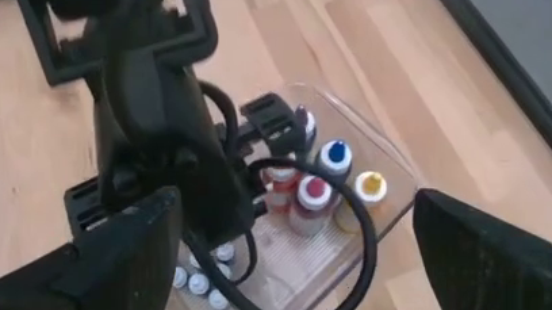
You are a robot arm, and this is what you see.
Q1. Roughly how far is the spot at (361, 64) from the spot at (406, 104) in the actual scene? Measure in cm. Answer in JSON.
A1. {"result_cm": 7.4}

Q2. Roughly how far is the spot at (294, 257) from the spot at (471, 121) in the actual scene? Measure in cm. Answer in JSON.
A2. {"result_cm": 25.6}

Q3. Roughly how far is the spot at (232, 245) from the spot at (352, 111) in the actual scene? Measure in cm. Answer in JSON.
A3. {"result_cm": 20.7}

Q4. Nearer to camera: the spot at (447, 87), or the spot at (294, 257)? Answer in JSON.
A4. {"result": "spot at (294, 257)"}

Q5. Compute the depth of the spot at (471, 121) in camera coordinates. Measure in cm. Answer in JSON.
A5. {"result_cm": 50.1}

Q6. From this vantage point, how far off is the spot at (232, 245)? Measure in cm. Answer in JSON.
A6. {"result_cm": 41.5}

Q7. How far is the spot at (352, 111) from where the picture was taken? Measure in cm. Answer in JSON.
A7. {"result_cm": 50.3}

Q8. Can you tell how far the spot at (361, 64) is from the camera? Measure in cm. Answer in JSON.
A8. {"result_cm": 53.1}

